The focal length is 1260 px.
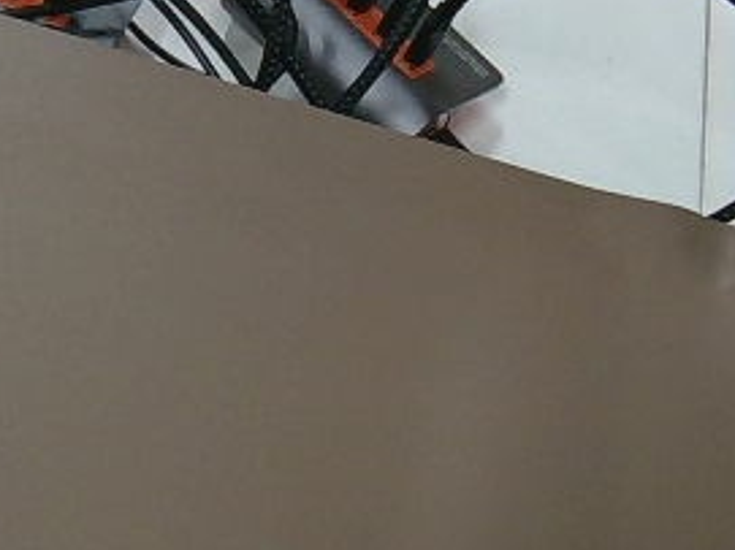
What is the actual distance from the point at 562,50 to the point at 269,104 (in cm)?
20.5

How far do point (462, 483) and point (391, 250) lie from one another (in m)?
0.075

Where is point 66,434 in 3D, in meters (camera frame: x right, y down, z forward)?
(-0.078, 0.041, 0.324)

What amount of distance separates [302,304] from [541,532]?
0.304 feet

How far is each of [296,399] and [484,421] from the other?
5.4 centimetres

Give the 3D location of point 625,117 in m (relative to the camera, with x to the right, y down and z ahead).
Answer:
(0.111, -0.067, 0.548)

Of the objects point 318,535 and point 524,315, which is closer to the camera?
point 318,535

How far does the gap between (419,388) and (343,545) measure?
0.053m

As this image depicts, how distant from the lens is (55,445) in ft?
1.056

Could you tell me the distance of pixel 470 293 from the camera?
0.379m

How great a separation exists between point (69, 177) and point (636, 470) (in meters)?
0.183

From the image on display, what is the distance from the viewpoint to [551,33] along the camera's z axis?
561 millimetres

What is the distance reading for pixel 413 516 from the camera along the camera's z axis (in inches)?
13.28

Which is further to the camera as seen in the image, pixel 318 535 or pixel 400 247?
pixel 400 247

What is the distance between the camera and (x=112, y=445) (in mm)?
326

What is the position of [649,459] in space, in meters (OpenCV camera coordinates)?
(0.082, 0.054, 0.366)

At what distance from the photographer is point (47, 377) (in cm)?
33.1

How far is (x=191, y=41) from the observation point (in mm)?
437

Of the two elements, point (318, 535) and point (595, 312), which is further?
point (595, 312)

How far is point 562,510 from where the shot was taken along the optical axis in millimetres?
349

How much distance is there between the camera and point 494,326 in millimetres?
376
